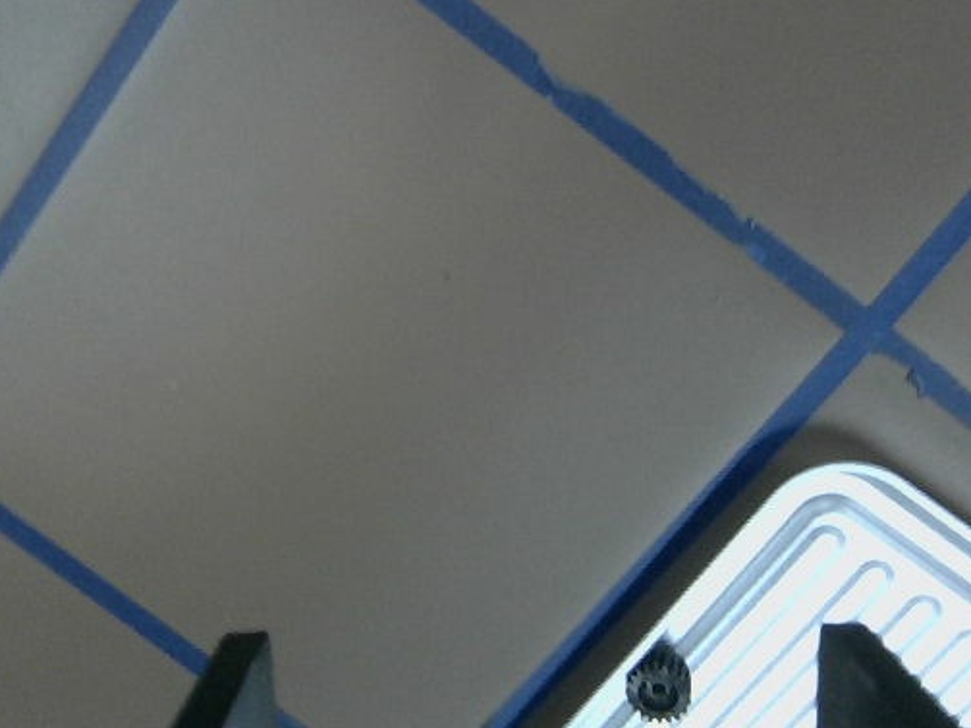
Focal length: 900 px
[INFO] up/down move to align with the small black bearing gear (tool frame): down: 7 cm
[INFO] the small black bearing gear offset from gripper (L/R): right: 5 cm
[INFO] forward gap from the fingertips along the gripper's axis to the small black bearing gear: 13 cm
